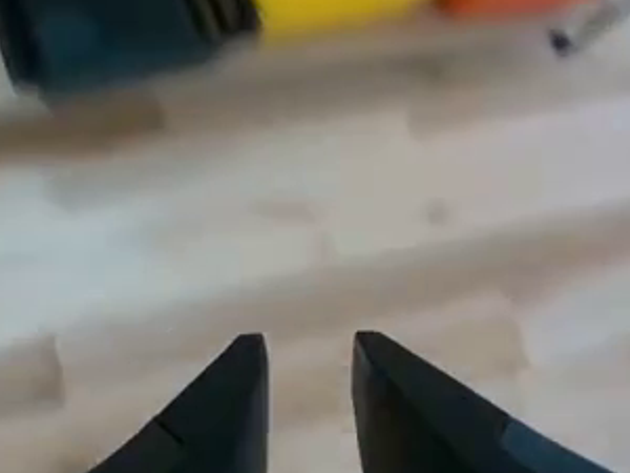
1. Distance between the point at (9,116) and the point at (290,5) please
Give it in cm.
~17.1 cm
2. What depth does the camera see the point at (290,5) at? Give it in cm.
~32.1 cm
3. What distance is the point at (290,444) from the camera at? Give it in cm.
~36.7 cm
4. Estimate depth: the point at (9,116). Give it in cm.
~36.7 cm
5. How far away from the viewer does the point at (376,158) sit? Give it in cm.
~42.6 cm
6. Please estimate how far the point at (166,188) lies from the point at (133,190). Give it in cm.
~1.9 cm
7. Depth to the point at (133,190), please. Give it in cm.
~37.7 cm
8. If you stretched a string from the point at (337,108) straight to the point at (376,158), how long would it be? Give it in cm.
~4.0 cm
